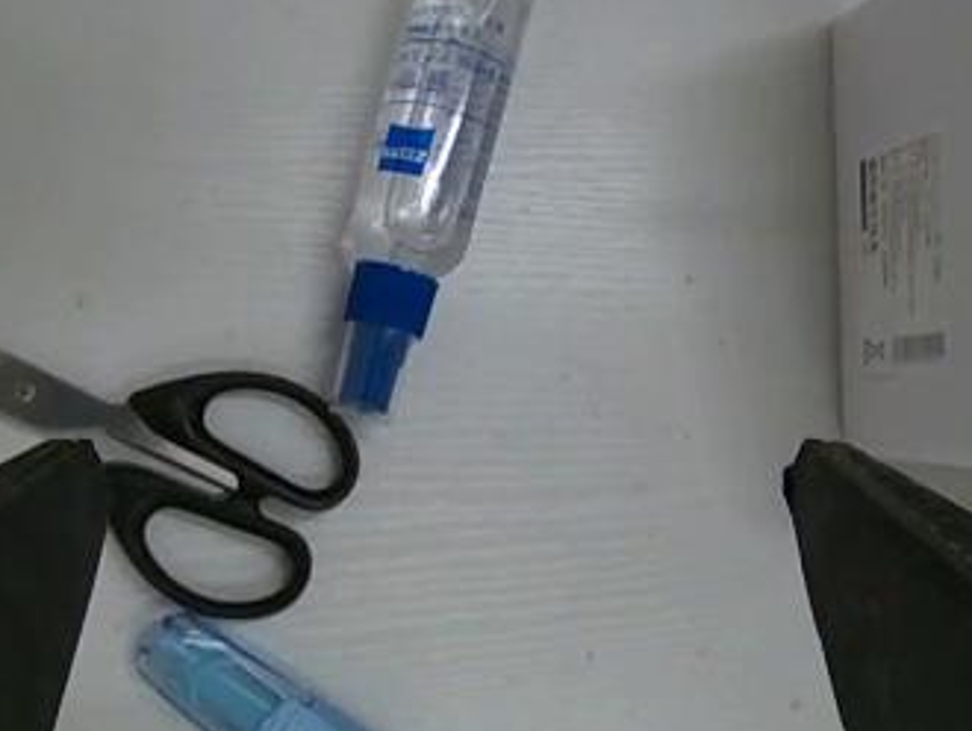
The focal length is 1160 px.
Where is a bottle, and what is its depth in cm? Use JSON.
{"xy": [434, 142], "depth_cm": 29.7}
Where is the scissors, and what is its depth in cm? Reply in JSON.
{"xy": [160, 422], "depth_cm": 29.7}
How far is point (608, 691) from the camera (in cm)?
32.9
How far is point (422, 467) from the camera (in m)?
0.320
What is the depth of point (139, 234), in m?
0.305
